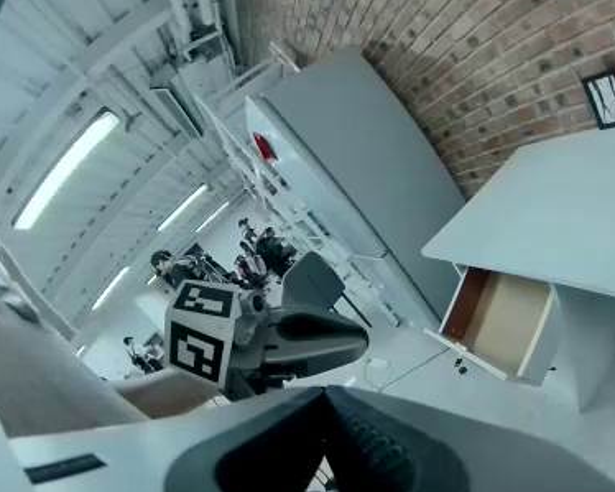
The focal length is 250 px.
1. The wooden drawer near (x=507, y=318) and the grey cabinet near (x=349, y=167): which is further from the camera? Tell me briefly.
The farther one is the grey cabinet.
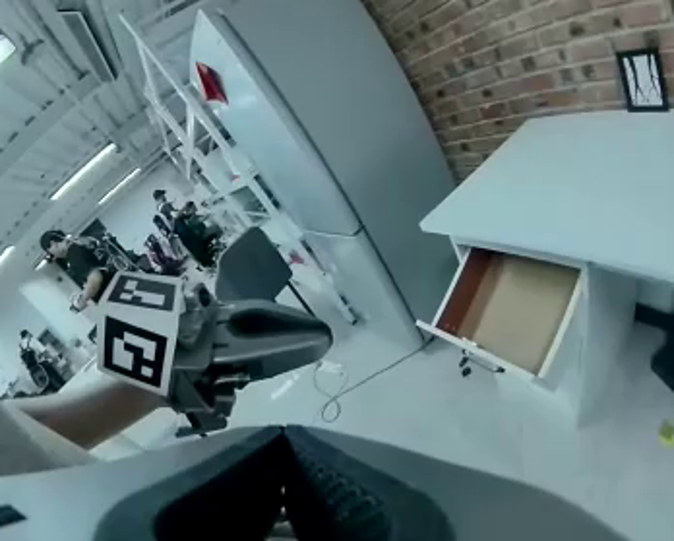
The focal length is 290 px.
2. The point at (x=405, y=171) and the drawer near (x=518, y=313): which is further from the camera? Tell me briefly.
The farther one is the point at (x=405, y=171).
